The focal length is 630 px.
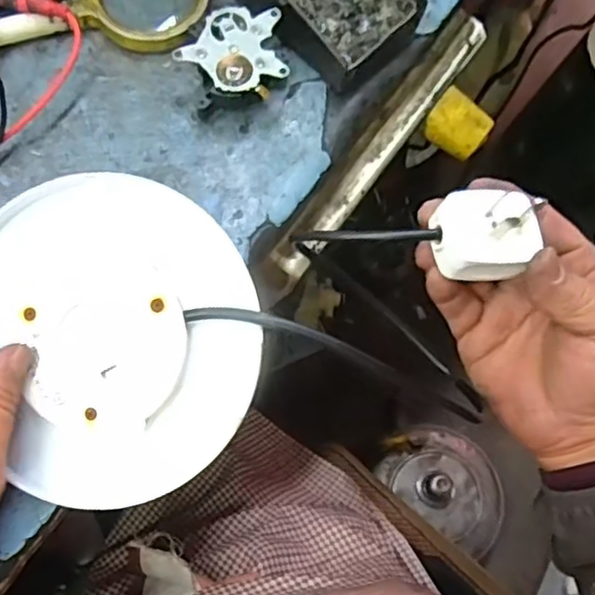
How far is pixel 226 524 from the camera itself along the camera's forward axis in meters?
0.510

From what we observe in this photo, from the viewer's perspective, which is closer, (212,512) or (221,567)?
(221,567)

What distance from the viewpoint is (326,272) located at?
1.216 meters

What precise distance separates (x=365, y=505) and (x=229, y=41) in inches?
15.90

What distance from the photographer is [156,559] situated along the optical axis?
16.39 inches

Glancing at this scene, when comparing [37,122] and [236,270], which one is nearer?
[236,270]

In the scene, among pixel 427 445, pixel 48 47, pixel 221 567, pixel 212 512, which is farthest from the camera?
pixel 427 445

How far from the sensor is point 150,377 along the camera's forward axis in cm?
29.3

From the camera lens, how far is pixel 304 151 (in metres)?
0.381

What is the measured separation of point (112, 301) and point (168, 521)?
0.315 metres

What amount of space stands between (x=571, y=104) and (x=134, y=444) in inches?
43.06

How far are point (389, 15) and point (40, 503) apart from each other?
340 mm

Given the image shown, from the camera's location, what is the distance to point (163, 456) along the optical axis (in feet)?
0.945

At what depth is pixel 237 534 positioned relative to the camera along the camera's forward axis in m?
0.497

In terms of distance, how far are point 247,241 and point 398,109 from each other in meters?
0.146

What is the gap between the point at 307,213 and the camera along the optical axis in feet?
1.323

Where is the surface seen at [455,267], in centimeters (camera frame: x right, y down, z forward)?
(7.6, -1.3, 33.1)

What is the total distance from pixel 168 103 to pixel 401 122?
0.487 ft

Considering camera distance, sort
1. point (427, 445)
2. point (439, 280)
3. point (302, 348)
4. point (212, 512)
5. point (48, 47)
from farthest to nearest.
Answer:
point (302, 348), point (427, 445), point (212, 512), point (48, 47), point (439, 280)

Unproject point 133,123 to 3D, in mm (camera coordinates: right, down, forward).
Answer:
(-97, -99, 373)

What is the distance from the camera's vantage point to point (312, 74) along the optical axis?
39.6 centimetres

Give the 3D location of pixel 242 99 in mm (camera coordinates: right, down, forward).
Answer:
(-33, -107, 366)

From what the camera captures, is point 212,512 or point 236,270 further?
point 212,512
